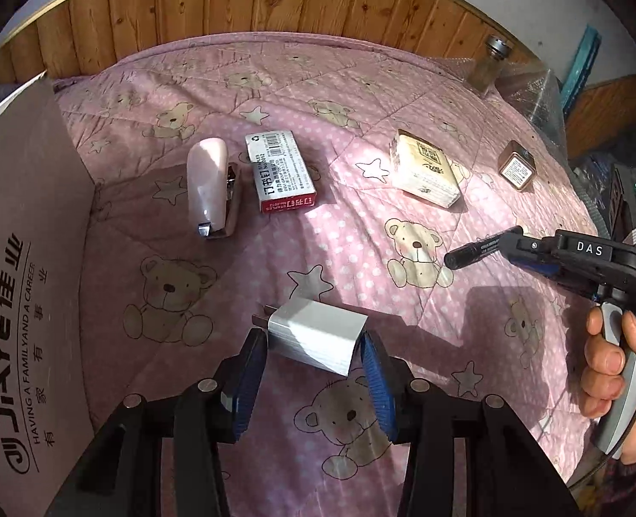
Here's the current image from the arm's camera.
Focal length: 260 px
the surface at [141, 234] z-depth:
0.15 m
the surface at [160, 234] depth value:
0.15 m
the surface at [293, 461]-the surface at [336, 258] closer to camera:
The surface at [293, 461]
camera depth of the surface at [404, 344]:
0.15 m
estimated 3D distance, the surface at [510, 276] to the surface at [160, 234]:
0.29 m
nearer item, the surface at [322, 277] vs the surface at [510, 276]:
The surface at [322, 277]
the surface at [336, 258] distance from the surface at [293, 461]:
0.13 m
